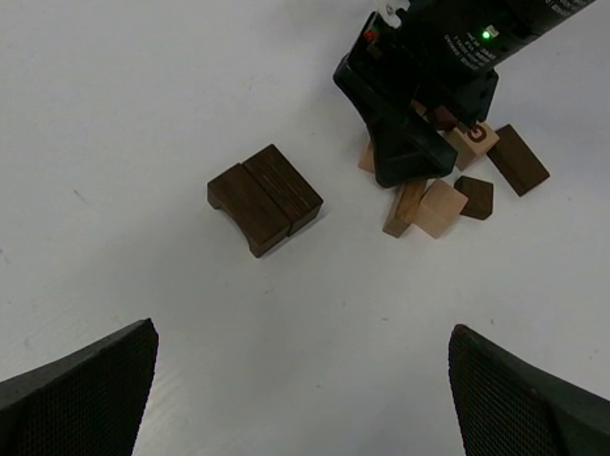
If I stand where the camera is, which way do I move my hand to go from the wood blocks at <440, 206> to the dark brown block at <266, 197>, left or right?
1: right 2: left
2: left
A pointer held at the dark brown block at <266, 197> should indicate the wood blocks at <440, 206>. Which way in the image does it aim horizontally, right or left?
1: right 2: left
1: right
